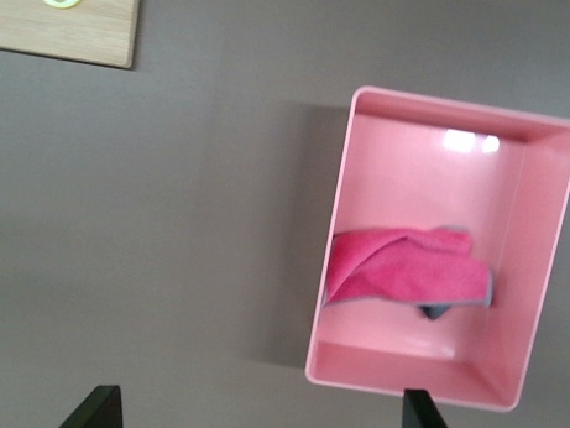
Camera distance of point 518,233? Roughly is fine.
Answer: Roughly 22 inches.
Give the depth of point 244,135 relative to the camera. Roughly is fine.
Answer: Its depth is about 23 inches.
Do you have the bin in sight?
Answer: Yes
